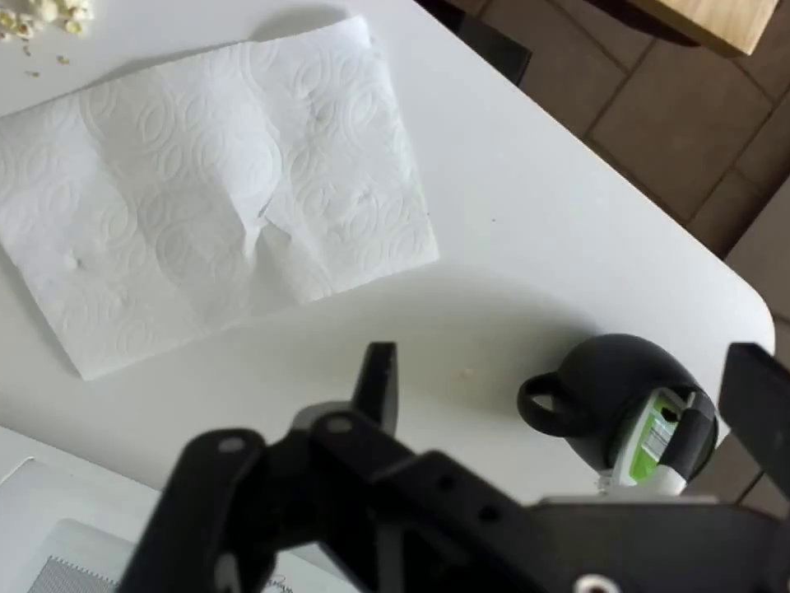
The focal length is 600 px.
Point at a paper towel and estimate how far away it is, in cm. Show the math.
Pixel: (192, 207)
Endpoints: (9, 259), (402, 125)
Span in pixels = √((402 − 9)² + (259 − 125)²) = 415 px
True span ≈ 27.5 cm
Depth = focal length × true span ÷ span in pixels = 600 × 27.5 ÷ 415 = 39.8 cm
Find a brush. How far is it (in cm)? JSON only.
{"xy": [648, 444], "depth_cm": 41.0}
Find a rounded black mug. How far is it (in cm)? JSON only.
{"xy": [611, 367], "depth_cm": 43.5}
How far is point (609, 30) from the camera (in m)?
1.158
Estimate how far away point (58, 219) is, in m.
0.396
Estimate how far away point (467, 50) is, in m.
0.424
